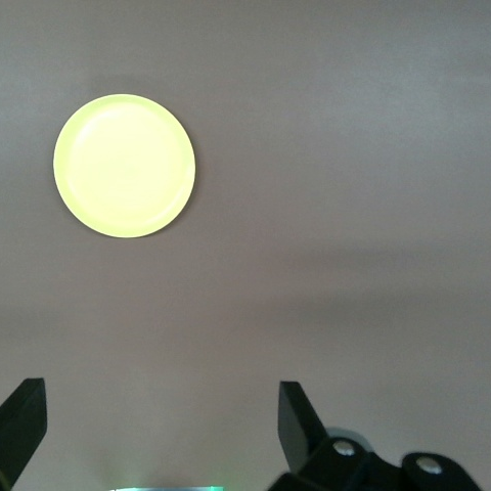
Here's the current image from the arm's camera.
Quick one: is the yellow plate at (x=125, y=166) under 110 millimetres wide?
No.
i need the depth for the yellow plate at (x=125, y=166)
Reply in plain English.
Looking through the camera, the yellow plate at (x=125, y=166) is about 532 millimetres away.
